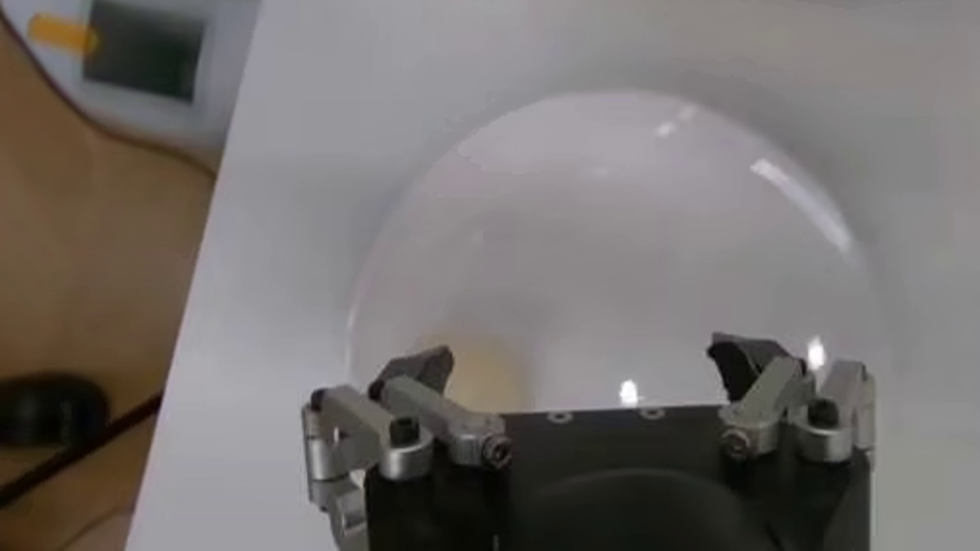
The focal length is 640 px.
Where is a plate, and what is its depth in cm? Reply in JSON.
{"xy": [604, 205], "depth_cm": 39.0}
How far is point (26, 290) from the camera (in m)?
1.074
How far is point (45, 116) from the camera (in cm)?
109.4
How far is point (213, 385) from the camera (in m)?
0.374
